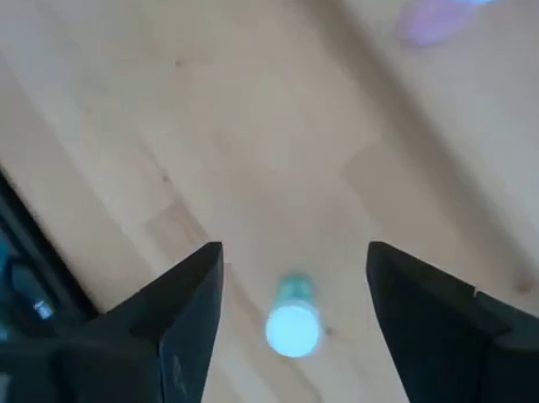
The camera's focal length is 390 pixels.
In terms of horizontal position, does the bottle at pixel (447, 4) sit left of the gripper?
[A] Yes
[B] No
[B] No
Given the white cap at pixel (294, 321), is the bottle at pixel (447, 4) left or right of it in the image?
[A] right
[B] left
[A] right
The bottle at pixel (447, 4) is the goal: which vertical direction on screen gets the white cap at pixel (294, 321) there?
[A] up
[B] down
[A] up
Would the fingertips overshoot the level of the bottle at pixel (447, 4) were the gripper moved 0.04m forward along its axis?
[A] No
[B] Yes
[A] No
